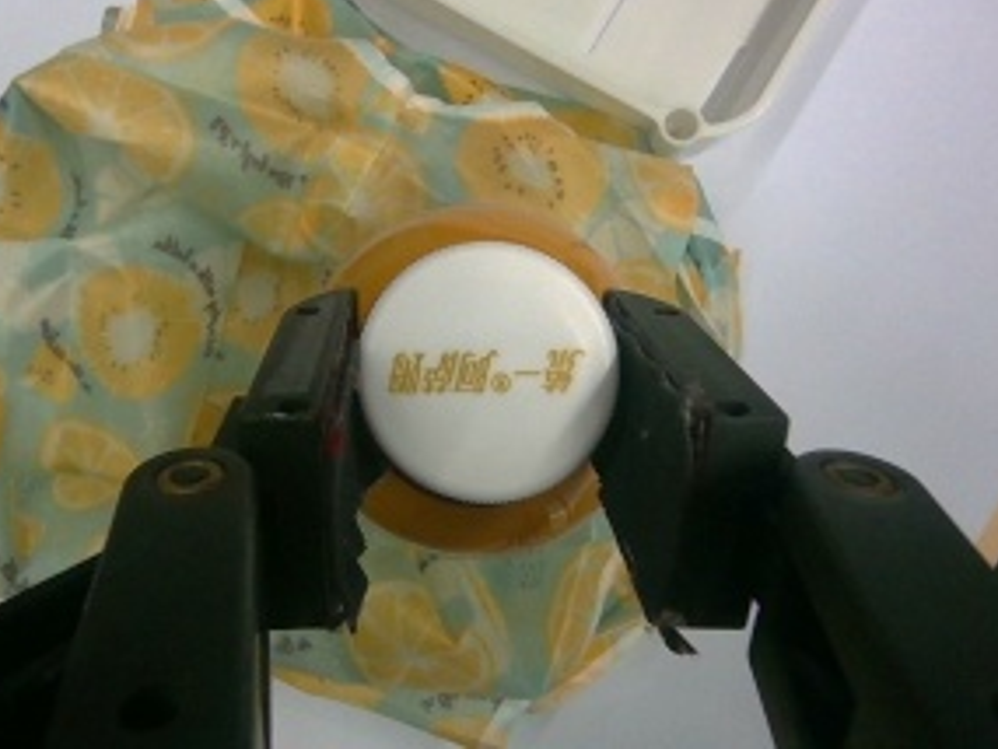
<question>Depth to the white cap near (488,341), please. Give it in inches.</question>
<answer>Depth: 3.7 inches.</answer>
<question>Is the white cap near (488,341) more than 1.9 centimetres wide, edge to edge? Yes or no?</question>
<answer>Yes.</answer>
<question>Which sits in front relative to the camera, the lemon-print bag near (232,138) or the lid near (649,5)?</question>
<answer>The lemon-print bag is nearer the lens.</answer>
